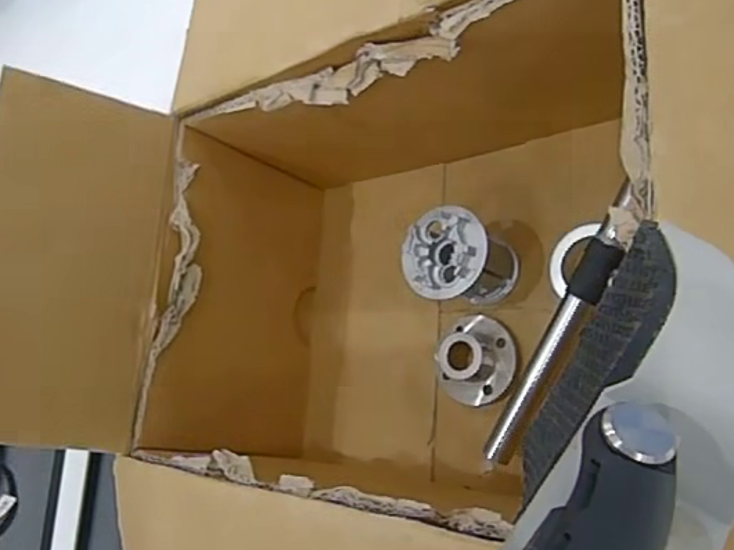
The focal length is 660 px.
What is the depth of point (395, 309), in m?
0.483
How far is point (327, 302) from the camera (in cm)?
52.9
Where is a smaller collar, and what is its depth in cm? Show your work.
Location: (477, 358)
Opposite edges: (441, 382), (516, 342)
Size in the image = sqrt((516 - 441)**2 + (382 - 342)**2) = 85 px
Physical size ~ 5.3 cm
Distance = focal length * physical size / size in the image = 660 * 5.3 / 85 = 41.2 cm
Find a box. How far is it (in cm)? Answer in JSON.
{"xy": [240, 275], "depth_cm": 48.5}
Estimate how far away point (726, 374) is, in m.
0.078
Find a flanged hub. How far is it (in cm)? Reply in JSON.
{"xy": [450, 252], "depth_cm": 39.8}
